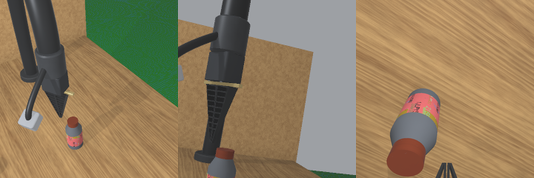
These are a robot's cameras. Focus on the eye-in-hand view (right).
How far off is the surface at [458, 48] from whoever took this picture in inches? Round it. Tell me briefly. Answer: I'd say 7 in.
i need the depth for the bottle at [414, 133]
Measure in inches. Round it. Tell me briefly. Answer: The bottle at [414, 133] sits about 5 in away.
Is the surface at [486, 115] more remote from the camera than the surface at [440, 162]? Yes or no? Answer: no
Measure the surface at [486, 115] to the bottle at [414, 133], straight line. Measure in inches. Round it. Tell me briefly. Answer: About 5 in, straight-line.
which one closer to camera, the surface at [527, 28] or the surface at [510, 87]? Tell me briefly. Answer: The surface at [527, 28] is closer to the camera.
